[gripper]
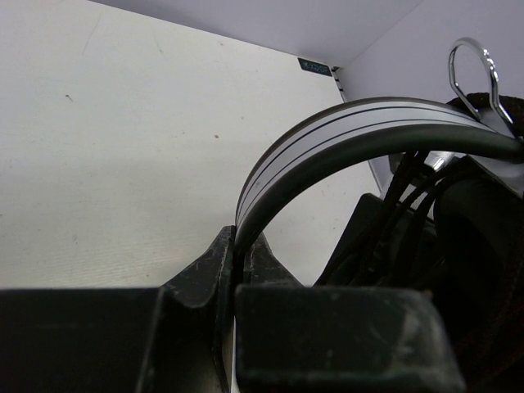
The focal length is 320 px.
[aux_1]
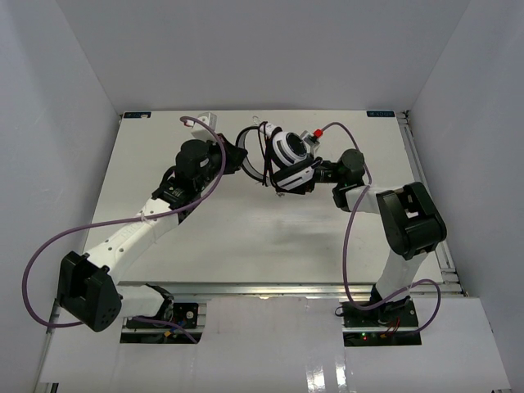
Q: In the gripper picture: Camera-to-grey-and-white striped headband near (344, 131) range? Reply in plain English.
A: Maybe 9.9 cm.
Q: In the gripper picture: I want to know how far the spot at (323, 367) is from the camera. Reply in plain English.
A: Its depth is about 3.0 cm.
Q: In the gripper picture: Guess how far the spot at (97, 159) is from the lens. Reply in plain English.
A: 38.8 cm from the camera.
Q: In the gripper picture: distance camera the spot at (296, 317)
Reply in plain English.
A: 3.3 cm from the camera.
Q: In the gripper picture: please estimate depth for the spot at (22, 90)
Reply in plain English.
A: About 36.6 cm.
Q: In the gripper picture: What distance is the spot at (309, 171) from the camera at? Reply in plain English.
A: It's about 9.7 cm away.
